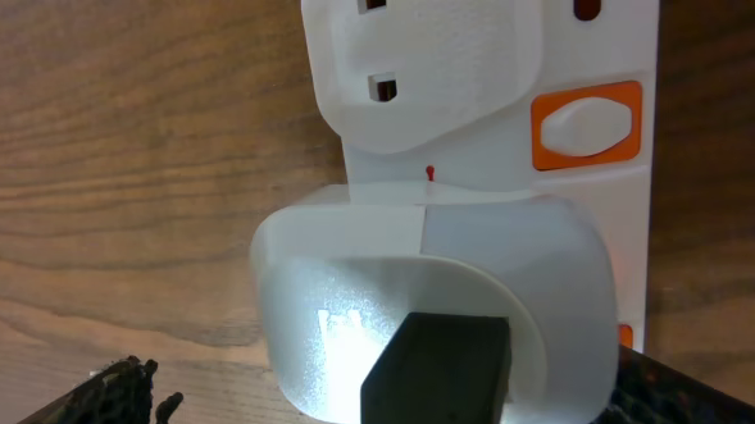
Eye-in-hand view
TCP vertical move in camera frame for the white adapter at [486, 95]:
up
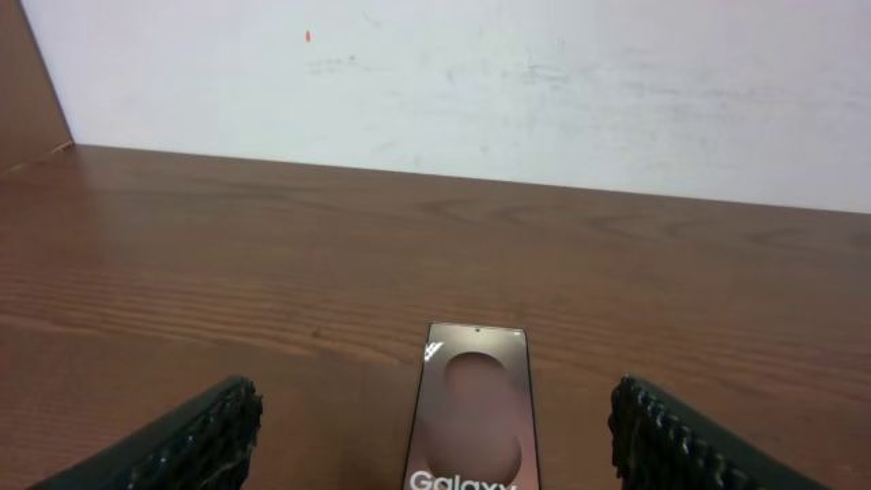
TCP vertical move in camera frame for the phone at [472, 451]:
down
